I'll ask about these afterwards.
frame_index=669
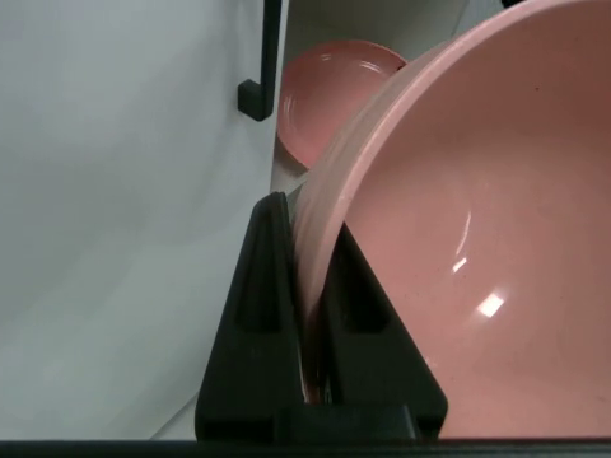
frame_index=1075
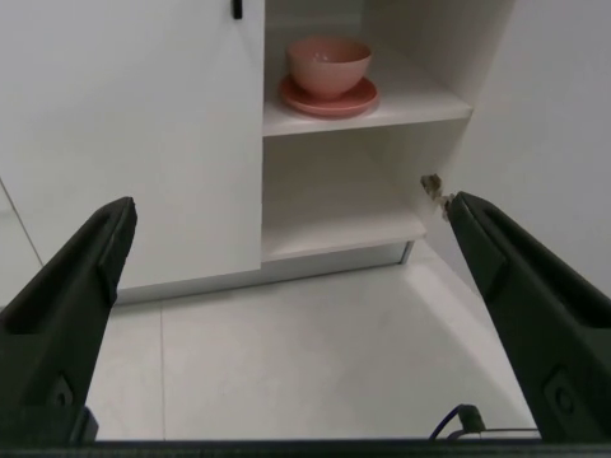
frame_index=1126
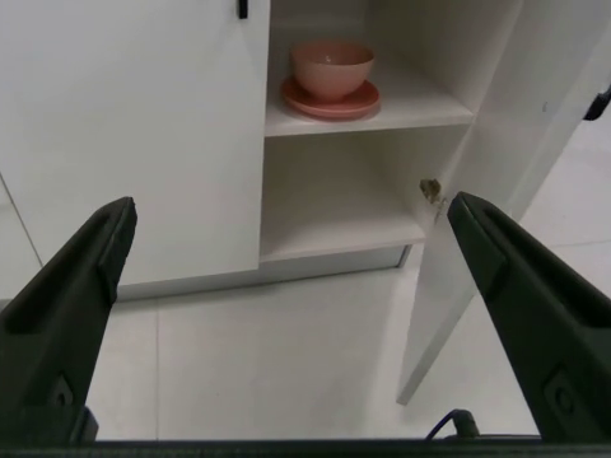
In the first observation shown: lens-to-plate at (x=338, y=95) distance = 503 mm
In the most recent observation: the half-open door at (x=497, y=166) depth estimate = 727 mm
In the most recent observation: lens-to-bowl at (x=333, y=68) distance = 673 mm
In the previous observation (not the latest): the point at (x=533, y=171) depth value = 668 mm
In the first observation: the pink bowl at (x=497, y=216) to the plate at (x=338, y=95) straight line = 359 mm
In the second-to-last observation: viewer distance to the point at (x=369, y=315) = 904 mm
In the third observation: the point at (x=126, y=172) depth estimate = 618 mm
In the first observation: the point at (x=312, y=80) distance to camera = 492 mm
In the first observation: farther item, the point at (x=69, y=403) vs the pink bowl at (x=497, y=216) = the point at (x=69, y=403)
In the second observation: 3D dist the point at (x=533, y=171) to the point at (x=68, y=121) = 687 mm
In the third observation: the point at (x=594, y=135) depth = 1729 mm
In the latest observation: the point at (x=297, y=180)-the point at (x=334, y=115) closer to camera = the point at (x=334, y=115)
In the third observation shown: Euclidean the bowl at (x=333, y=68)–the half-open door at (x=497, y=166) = 320 mm
